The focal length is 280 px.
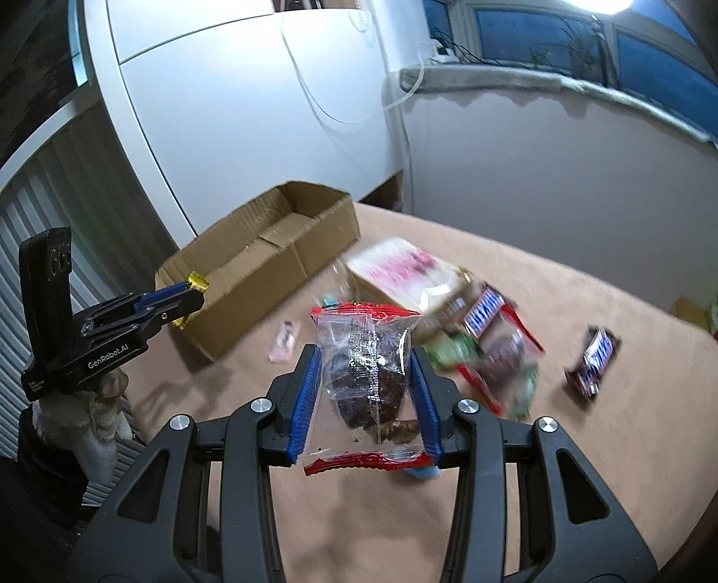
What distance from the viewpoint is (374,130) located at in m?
0.663

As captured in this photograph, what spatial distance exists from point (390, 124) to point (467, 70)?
0.944 feet

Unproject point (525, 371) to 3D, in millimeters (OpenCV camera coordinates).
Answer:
(121, 65, 170)

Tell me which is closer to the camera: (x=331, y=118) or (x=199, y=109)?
(x=199, y=109)

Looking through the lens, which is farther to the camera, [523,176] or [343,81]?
[523,176]

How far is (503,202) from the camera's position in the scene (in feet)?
2.173

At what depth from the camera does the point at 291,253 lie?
0.922 ft

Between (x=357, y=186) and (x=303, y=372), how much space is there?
0.669 metres

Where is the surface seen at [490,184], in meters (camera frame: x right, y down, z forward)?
(0.350, -0.267, 0.656)

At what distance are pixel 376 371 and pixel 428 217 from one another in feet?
2.814

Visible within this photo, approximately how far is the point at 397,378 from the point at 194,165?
0.453 metres

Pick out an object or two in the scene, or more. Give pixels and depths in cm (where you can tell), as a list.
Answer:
- bread pack (399, 269): 25.3 cm
- tan table (587, 446)

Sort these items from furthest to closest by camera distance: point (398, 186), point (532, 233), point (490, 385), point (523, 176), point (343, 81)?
point (398, 186) → point (532, 233) → point (523, 176) → point (343, 81) → point (490, 385)

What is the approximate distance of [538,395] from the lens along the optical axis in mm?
175

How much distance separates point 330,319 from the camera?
12.2 cm

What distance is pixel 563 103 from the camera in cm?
38.0

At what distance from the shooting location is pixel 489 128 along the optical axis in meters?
0.551

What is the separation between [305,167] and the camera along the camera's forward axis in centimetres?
54.7
